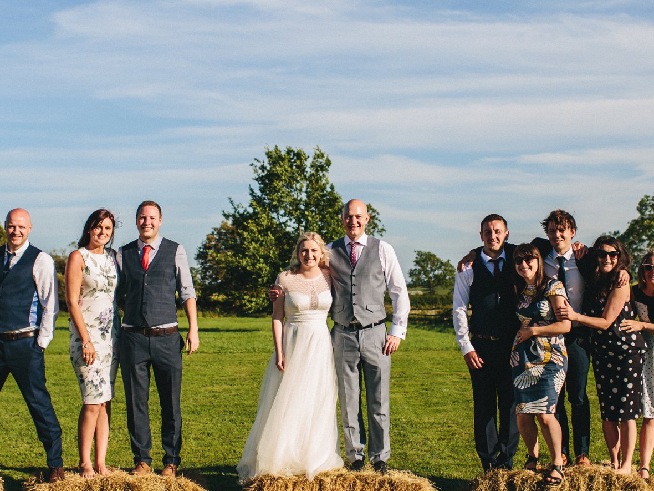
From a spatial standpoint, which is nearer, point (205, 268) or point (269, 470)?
point (269, 470)

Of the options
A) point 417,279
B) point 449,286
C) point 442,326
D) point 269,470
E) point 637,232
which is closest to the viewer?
point 269,470

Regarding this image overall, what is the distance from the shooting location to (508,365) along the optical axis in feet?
21.6

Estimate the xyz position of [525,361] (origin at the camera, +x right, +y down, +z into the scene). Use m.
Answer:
(1.59, 0.93, 6.22)

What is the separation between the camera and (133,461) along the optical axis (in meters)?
8.69

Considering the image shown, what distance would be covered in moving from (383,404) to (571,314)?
1.77 metres

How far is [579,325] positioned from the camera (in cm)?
649

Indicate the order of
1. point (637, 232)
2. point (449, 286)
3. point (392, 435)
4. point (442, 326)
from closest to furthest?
point (392, 435) < point (442, 326) < point (637, 232) < point (449, 286)

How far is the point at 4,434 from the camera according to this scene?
1054cm

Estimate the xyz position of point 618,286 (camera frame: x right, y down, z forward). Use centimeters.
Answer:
(239, 34, 634)

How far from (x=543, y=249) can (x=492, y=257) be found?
1.46ft

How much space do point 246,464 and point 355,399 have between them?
1.07 metres

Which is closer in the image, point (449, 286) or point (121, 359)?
point (121, 359)

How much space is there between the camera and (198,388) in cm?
1538

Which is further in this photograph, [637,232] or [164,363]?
[637,232]

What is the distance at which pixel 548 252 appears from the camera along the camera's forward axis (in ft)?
21.9

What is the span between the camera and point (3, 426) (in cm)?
1112

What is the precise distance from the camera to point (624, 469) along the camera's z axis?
21.0 ft

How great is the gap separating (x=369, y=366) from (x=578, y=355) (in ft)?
5.86

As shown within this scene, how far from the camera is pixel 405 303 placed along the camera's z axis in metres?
6.79

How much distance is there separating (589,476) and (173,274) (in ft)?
12.4

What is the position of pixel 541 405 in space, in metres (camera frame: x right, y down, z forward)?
(1.69, 1.26, 6.11)

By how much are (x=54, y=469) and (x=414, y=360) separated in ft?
49.5
